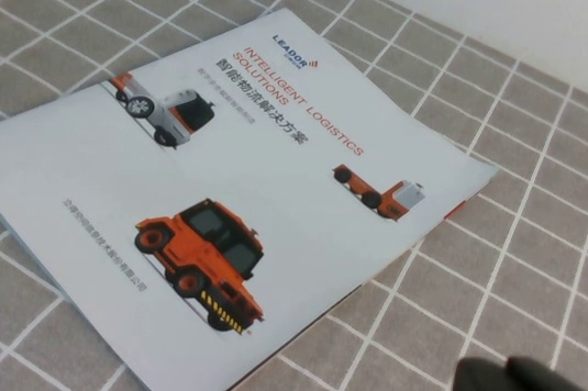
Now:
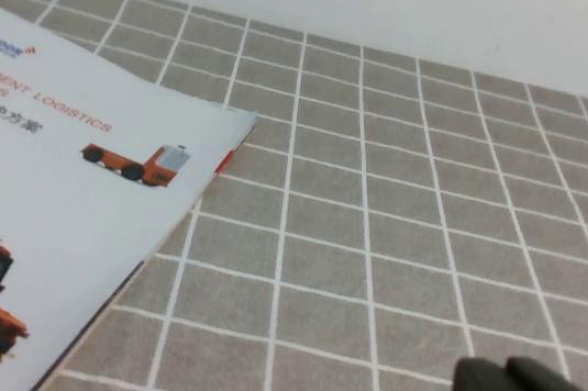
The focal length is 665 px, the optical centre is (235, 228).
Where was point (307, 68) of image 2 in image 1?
[561, 126]
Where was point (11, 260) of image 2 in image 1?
[262, 254]
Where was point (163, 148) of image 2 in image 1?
[402, 183]
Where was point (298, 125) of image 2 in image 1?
[535, 186]
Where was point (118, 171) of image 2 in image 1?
[359, 196]
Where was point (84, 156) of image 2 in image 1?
[334, 175]
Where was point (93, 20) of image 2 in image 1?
[372, 38]
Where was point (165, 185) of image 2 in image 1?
[395, 219]
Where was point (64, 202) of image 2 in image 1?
[310, 214]
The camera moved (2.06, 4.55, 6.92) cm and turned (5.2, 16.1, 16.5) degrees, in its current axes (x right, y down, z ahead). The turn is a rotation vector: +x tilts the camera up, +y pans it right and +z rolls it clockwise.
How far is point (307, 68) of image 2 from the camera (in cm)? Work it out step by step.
Same point in image 1: (561, 126)
Lens distortion: small
Corrected for the turn = (561, 126) rotated by (-5.2, -16.1, -16.5) degrees = (323, 138)
Parallax in y = 138 − 68 = 70 px
Pixels from centre = 138 − 228 = -90 px
Depth = (focal length × move down − pixels from centre × move ahead) ÷ parallax = (665 × 4.55 − (-90) × 6.92) ÷ 70 = (3025.75 − (-622.8)) ÷ 70 = 3648.55 ÷ 70 = 52.1 cm
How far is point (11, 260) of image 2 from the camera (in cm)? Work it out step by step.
Same point in image 1: (262, 254)
Lens distortion: small
Corrected for the turn = (262, 254) rotated by (-5.2, -16.1, -16.5) degrees = (90, 334)
Parallax in x = 90 − 11 = 79 px
Pixels from centre = 90 − 235 = -145 px
Depth = (focal length × move right − pixels from centre × move ahead) ÷ parallax = (665 × 2.06 − (-145) × 6.92) ÷ 79 = (1369.9 − (-1003.4)) ÷ 79 = 2373.3 ÷ 79 = 30.0 cm
